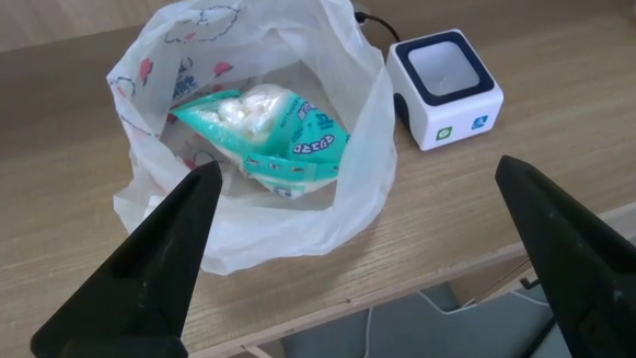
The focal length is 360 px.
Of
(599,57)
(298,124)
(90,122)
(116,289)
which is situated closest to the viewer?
(116,289)

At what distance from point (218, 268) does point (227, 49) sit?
28.9cm

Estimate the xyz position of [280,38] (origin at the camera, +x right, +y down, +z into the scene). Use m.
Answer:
(-0.044, -0.169, 0.438)

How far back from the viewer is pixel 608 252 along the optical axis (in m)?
0.081

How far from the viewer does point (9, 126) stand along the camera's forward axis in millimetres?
423

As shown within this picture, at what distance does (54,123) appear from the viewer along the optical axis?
42.4cm

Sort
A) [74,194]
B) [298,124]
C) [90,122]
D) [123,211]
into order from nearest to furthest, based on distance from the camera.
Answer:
[123,211]
[298,124]
[74,194]
[90,122]

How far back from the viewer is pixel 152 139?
31.2 cm

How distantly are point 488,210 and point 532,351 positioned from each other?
0.850 meters

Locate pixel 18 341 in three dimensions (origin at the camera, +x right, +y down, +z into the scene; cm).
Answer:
(-24.9, 13.4, 29.7)

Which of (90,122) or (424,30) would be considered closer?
(90,122)

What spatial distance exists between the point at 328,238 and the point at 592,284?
0.661ft

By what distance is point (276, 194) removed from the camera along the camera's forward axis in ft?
1.087

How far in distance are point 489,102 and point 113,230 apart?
40.0 centimetres

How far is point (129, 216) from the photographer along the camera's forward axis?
278 mm

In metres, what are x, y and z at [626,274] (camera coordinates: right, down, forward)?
(0.067, 0.021, 0.075)

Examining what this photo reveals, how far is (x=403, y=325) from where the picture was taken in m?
0.969

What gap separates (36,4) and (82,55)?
0.242ft

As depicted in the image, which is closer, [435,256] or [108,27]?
[435,256]

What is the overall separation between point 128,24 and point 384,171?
44.5 cm

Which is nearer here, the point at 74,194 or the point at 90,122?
the point at 74,194

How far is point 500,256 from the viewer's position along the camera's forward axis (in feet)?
1.107

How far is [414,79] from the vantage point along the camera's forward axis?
0.371 metres
